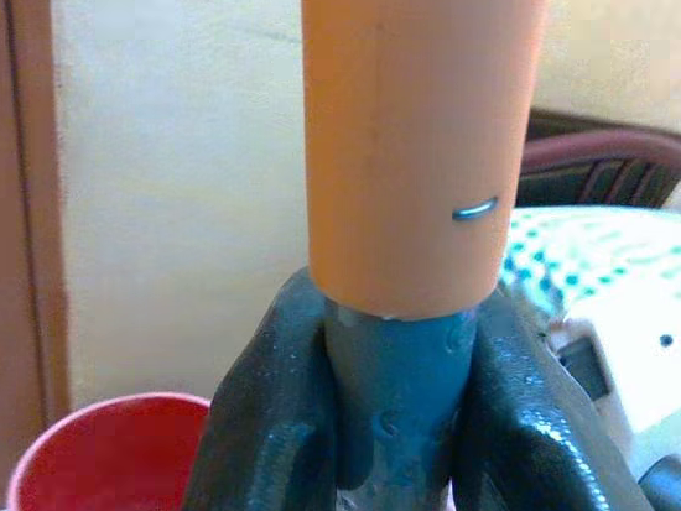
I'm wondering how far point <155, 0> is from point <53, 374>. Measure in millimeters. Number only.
550
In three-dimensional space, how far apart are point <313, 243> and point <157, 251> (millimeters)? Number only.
702
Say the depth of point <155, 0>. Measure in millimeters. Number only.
547
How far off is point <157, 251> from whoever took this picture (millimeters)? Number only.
714
